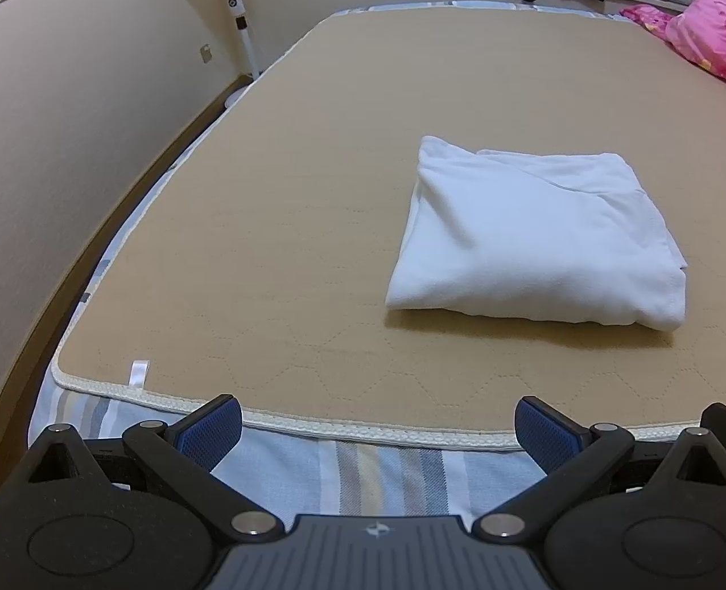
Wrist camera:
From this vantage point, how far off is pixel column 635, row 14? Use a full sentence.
Pixel column 635, row 14 lies at roughly 44.8 inches from the camera.

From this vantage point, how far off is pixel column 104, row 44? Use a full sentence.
Pixel column 104, row 44 lies at roughly 48.1 inches from the camera.

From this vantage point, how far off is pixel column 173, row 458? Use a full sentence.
Pixel column 173, row 458 lies at roughly 3.2 inches from the camera.

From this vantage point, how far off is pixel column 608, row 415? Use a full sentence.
Pixel column 608, row 415 lies at roughly 12.5 inches from the camera.

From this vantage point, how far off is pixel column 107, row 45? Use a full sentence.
Pixel column 107, row 45 lies at roughly 48.8 inches from the camera.

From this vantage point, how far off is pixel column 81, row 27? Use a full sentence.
Pixel column 81, row 27 lies at roughly 43.1 inches from the camera.

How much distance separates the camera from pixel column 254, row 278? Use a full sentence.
The depth of pixel column 254, row 278 is 18.6 inches.

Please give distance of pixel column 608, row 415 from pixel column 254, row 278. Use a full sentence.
Pixel column 608, row 415 and pixel column 254, row 278 sit about 15.3 inches from each other.

